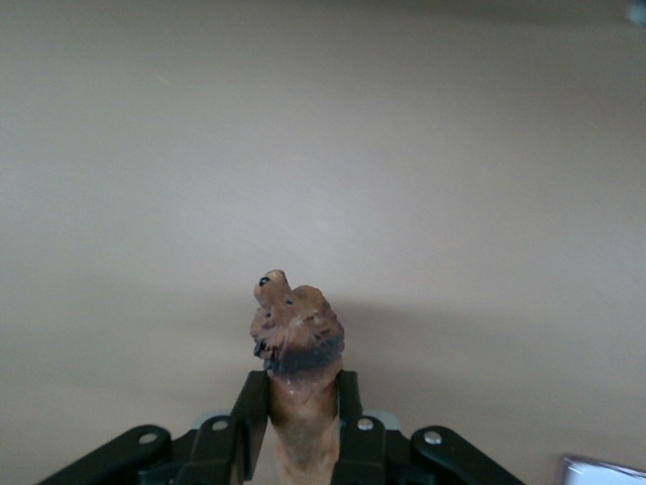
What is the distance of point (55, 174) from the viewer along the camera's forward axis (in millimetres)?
296

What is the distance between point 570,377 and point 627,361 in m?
0.045

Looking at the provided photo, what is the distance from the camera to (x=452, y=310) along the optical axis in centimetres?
29.4

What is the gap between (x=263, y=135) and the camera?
0.297 m

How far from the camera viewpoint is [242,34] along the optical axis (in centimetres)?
29.9

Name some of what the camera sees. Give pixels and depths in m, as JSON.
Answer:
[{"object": "lion statue", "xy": [297, 344], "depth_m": 0.135}]

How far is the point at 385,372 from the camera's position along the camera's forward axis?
0.962ft

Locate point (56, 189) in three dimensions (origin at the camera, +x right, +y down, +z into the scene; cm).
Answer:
(-20.6, -4.4, 29.6)

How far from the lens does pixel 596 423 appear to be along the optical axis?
0.960 ft

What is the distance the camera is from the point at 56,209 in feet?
0.970

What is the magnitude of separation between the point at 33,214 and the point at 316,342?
0.276 m

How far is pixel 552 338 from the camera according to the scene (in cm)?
29.4

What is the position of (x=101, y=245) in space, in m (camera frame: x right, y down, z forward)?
(-0.171, -0.001, 0.295)

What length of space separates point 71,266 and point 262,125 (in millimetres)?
181

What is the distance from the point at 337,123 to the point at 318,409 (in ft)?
0.702
